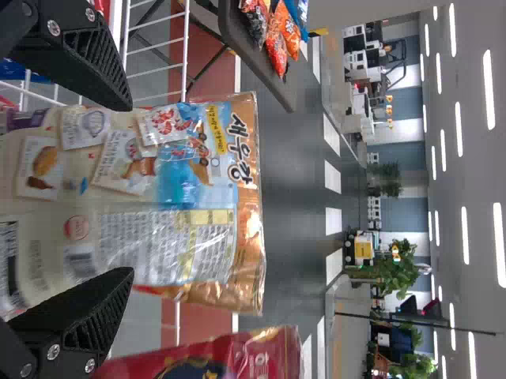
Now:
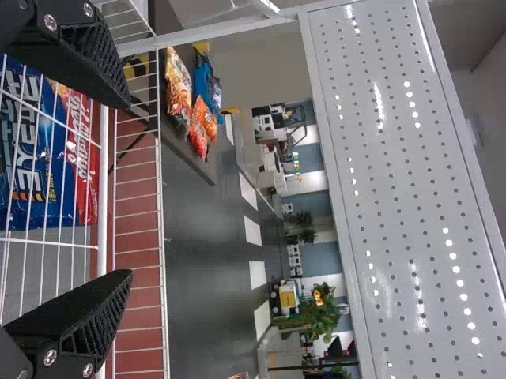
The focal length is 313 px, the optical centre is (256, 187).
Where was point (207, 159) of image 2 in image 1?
[286, 80]
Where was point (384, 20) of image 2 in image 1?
out of view
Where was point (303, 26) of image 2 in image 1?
out of view
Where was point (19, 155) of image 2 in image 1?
out of view
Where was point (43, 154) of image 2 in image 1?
out of view
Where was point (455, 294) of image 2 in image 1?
out of view
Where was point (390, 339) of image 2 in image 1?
out of view
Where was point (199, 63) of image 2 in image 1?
out of view
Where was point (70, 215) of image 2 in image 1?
hidden
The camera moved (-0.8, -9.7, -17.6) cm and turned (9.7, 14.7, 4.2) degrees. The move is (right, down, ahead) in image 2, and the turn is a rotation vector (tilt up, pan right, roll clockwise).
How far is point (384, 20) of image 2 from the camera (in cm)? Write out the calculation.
Same point in image 1: out of view, so can't triangulate
Depth by eye ~ 46.2 cm
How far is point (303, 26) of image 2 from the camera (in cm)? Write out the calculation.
Same point in image 1: out of view, so can't triangulate
Depth by eye ~ 48.3 cm
